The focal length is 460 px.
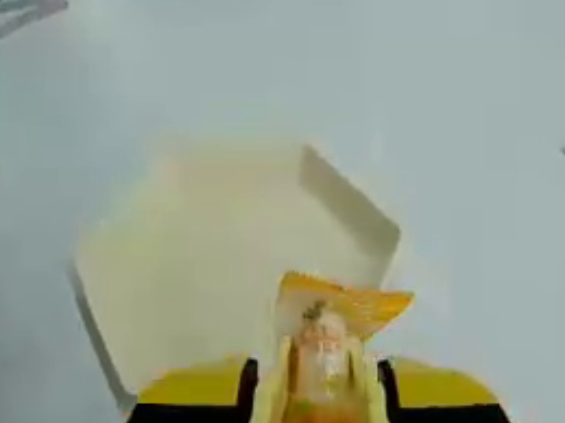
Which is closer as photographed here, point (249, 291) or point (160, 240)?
point (249, 291)

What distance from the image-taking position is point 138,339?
0.924ft

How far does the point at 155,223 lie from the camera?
13.54 inches

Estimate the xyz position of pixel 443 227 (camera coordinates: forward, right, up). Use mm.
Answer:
(332, 120, -14)

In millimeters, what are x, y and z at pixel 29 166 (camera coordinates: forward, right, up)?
(414, -256, 38)

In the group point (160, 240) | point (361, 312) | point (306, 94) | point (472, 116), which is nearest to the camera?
point (361, 312)

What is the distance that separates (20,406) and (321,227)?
250 mm

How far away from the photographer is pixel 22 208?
37.5 cm

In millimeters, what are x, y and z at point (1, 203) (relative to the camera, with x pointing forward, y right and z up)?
(381, -268, 0)

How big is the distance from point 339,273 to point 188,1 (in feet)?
1.80

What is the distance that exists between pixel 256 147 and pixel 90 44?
0.39 m

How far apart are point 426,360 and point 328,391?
173 millimetres

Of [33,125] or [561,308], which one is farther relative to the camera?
[33,125]

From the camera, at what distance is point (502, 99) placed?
436mm

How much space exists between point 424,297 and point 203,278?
0.15m

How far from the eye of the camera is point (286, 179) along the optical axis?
364 mm

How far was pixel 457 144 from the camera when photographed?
0.39 meters

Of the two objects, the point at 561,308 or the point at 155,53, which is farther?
the point at 155,53

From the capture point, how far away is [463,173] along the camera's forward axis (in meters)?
0.37

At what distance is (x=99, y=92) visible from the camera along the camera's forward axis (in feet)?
1.63

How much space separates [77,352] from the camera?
28.1cm

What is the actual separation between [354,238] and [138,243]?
0.518ft

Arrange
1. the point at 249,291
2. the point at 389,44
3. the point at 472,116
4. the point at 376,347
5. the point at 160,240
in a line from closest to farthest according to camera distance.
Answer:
1. the point at 376,347
2. the point at 249,291
3. the point at 160,240
4. the point at 472,116
5. the point at 389,44
